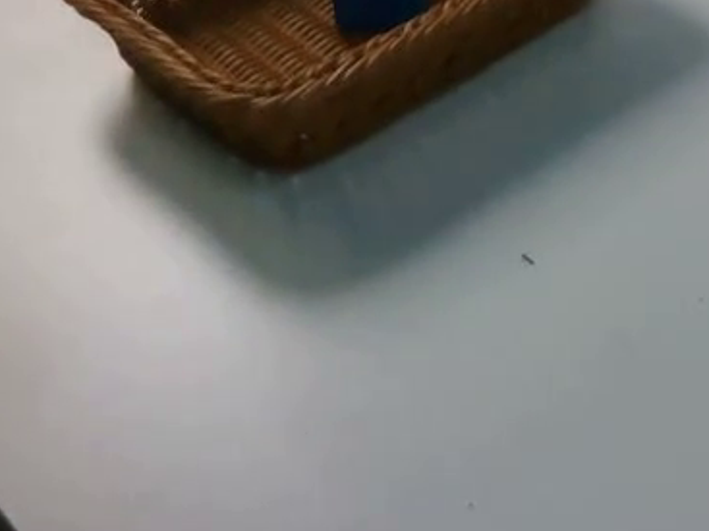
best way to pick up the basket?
Pinch the woven rim from above and lift it level so whatever is inside doesn't slide out.
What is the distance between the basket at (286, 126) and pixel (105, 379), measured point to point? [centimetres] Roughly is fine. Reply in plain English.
Taking depth into account, the basket at (286, 126) and pixel (105, 379) are 15 cm apart.
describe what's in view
A brown wicker basket with a dark blue object in it sits at the top of a pale, mostly empty surface, casting a soft shadow.
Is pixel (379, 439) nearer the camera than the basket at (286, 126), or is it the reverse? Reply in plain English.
Comparing pixel (379, 439) with the basket at (286, 126), the nearer to the camera is pixel (379, 439).
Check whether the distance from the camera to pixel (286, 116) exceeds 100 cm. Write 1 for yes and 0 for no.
0
